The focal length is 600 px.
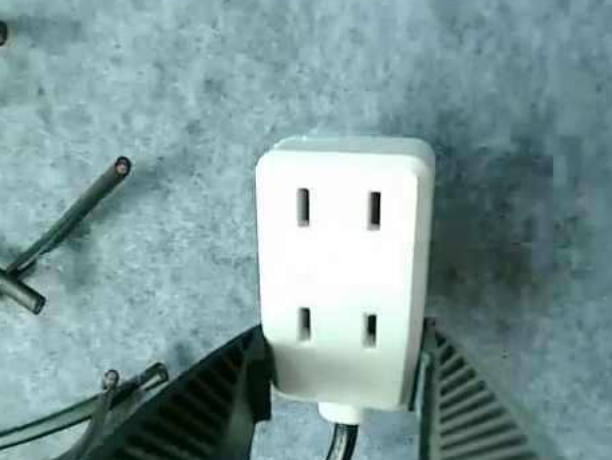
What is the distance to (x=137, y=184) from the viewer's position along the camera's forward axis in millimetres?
153

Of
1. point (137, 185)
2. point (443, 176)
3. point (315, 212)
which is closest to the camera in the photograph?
point (315, 212)

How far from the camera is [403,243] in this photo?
0.11 meters

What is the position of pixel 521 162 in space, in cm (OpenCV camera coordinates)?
(4.5, -1.4, 12.8)

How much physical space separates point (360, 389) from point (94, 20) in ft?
0.34

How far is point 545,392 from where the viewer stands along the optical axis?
0.462 feet

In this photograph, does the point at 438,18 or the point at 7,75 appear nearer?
the point at 438,18

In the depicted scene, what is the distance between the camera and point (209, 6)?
136 mm

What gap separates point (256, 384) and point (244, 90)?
0.07m

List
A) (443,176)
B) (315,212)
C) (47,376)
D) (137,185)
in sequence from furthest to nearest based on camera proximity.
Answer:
(47,376)
(137,185)
(443,176)
(315,212)

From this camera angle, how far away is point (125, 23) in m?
0.14

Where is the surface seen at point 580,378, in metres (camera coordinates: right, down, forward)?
(0.064, 0.034, 0.138)

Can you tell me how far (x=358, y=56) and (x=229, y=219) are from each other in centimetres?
4.9

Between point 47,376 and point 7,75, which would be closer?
point 7,75

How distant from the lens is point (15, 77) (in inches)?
6.01

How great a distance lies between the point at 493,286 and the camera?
0.14 m

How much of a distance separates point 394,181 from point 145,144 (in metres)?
0.07

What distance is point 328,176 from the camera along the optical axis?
0.11 metres

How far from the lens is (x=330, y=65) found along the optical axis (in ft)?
0.43

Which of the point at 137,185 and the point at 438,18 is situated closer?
the point at 438,18

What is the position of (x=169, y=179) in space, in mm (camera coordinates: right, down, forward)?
(-33, -12, 150)
